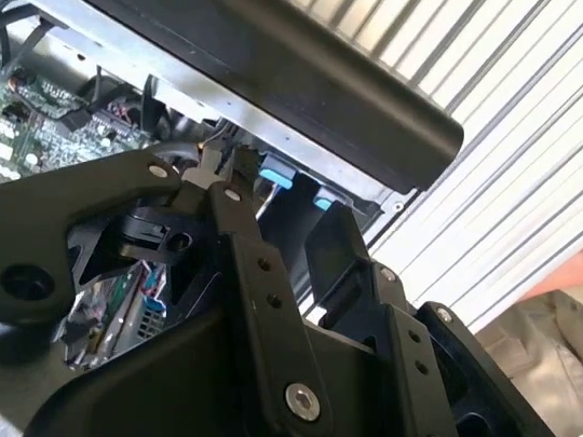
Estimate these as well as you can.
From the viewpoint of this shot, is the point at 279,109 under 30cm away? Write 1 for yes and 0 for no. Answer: 1
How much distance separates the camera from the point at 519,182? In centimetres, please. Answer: I'd say 38.7cm.
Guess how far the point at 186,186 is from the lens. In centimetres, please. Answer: It's roughly 11.1cm from the lens.
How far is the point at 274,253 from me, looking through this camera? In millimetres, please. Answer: Close to 95mm.
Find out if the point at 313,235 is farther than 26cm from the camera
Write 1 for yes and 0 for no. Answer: 0
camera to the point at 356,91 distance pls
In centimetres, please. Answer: The depth is 17.2cm.
